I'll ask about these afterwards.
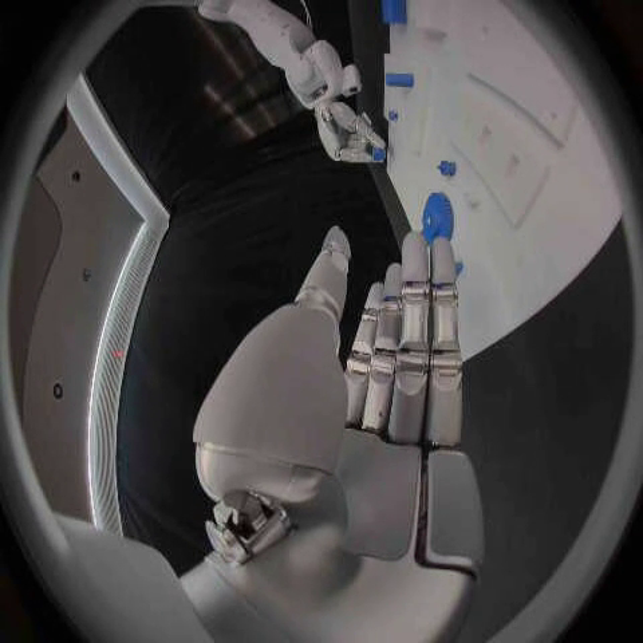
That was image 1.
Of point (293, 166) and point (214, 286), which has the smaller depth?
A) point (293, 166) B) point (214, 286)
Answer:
B
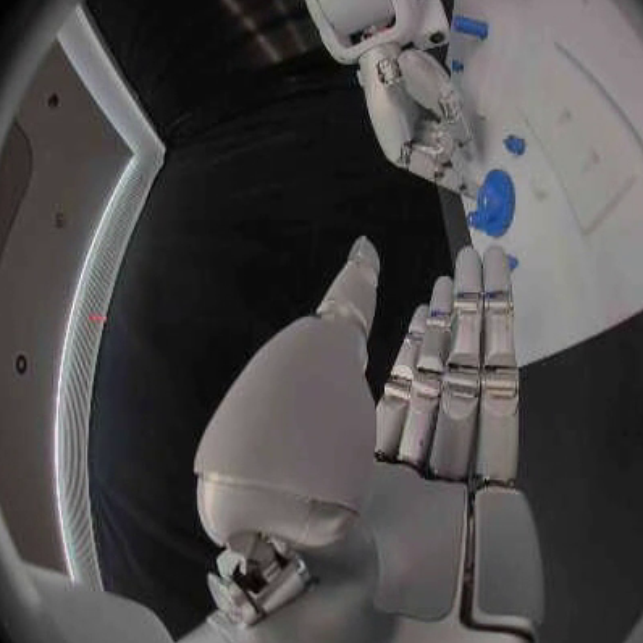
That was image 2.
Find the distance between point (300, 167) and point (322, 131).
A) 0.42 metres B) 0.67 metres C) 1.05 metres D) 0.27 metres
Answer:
D
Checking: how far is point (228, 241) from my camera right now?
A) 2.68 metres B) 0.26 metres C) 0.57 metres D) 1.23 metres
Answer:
D
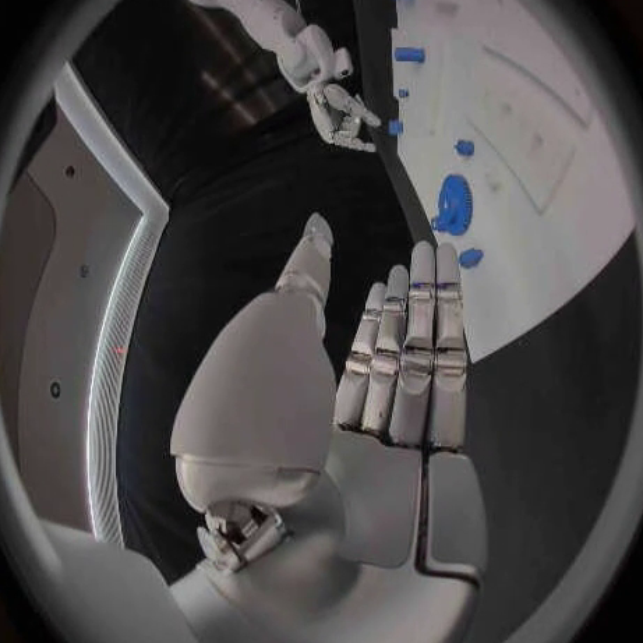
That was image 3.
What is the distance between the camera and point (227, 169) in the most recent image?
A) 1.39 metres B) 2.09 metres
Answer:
A
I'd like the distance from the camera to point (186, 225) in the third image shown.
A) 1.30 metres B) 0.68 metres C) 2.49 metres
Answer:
A
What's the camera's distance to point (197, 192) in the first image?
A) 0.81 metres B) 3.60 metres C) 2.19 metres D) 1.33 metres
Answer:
D
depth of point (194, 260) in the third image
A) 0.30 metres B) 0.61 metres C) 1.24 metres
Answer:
C
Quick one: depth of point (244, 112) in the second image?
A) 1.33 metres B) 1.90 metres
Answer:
A
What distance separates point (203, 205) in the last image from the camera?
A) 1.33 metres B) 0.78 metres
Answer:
A
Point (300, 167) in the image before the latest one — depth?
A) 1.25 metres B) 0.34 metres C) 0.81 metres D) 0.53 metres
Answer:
A
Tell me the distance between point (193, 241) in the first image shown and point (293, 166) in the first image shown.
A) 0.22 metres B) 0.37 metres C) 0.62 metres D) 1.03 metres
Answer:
D
